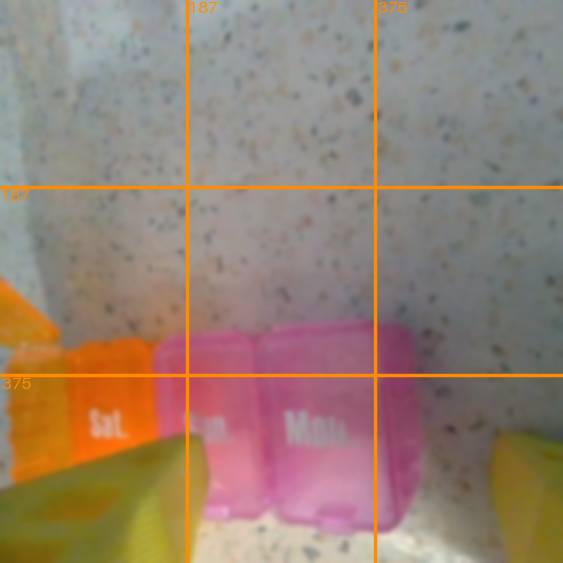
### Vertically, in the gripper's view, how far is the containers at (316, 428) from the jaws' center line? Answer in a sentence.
Looking through the wrist camera, the vertical separation between the gripper's forward line and the containers at (316, 428) is 0.5 cm up.

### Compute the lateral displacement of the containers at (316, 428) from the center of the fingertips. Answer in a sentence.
Taken left-right from the claw, the containers at (316, 428) is located 0.6 cm left.

